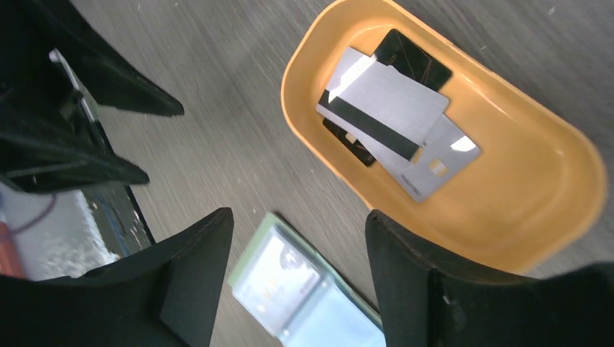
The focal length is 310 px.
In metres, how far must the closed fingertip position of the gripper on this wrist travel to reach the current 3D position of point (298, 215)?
0.132

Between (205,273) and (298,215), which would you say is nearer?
(205,273)

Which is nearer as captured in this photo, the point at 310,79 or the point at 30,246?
the point at 310,79

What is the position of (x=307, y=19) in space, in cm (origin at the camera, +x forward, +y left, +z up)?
(25.4, -0.3, 12.9)

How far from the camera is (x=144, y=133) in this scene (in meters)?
0.389

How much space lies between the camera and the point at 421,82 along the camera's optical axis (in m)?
0.209

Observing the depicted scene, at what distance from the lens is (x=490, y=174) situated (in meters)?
0.198

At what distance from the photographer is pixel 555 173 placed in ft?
0.588

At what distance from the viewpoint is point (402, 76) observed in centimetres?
21.3

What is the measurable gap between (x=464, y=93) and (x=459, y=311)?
0.576 ft

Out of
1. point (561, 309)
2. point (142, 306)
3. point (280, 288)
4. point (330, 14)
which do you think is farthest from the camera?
point (280, 288)

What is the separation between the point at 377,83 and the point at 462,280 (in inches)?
7.21

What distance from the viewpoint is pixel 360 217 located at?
0.249m

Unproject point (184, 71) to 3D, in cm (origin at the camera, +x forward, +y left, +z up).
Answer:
(33.8, 12.8, 11.5)

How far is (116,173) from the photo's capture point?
19.9 centimetres

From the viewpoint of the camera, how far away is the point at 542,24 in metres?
0.176

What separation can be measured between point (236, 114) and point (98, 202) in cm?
30.3

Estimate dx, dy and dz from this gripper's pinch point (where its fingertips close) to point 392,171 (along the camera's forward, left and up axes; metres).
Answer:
(0.077, -0.067, 0.022)

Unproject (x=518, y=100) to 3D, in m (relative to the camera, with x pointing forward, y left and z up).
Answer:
(0.167, -0.116, 0.042)

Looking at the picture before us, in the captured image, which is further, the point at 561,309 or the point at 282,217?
the point at 282,217

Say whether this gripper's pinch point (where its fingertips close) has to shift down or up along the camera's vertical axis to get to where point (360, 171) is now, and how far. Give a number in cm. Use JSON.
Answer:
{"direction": "up", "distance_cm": 2.2}

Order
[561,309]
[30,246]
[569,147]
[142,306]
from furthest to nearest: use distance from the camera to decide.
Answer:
[30,246], [569,147], [142,306], [561,309]

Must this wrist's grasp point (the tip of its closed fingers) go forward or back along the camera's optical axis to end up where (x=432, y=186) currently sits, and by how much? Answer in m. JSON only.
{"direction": "forward", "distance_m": 0.065}

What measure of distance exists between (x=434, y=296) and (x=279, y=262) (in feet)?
0.725

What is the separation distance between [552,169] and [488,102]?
5.3cm

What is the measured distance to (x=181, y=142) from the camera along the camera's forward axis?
1.162 feet

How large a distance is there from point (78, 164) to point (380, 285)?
0.626 ft
